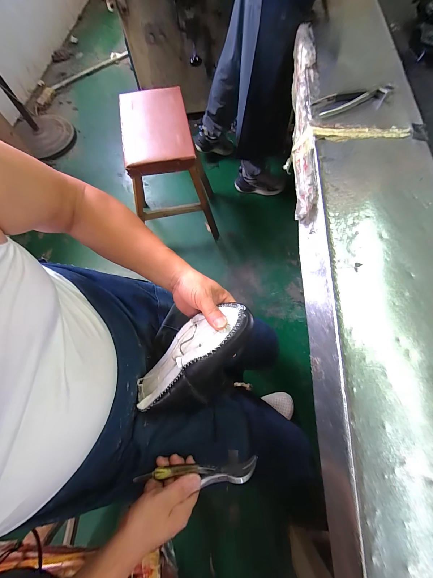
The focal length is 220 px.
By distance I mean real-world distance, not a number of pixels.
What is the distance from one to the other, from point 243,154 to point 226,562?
1.678 metres

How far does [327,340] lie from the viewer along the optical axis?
1.047 feet

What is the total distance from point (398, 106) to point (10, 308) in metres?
0.772

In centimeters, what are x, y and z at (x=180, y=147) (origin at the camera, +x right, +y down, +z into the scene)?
(-11.7, -46.5, 72.8)

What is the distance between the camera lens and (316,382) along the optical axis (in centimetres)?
31.9

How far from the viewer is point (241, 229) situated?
1.178 m

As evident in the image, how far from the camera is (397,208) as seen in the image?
0.385m

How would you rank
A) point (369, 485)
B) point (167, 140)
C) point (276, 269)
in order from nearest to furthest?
1. point (369, 485)
2. point (167, 140)
3. point (276, 269)

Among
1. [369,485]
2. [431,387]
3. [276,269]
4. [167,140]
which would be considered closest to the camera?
[369,485]

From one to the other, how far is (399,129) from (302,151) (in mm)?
190

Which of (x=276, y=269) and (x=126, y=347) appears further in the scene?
(x=276, y=269)

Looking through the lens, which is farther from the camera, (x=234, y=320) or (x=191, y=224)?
(x=191, y=224)

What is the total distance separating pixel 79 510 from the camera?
1.040 ft

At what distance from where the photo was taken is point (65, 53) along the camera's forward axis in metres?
1.844

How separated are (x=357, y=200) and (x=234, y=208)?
34.40 inches

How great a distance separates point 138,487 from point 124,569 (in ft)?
0.320

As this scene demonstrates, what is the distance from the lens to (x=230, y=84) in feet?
3.060

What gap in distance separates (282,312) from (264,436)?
2.034 ft

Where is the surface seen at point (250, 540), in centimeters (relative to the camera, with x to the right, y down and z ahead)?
(11.5, 84.8, 74.9)

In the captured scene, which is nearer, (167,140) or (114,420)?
(114,420)

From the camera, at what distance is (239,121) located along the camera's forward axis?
1040mm

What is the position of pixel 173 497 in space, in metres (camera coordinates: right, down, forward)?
(-0.059, 0.286, 0.305)

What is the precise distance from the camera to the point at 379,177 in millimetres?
409
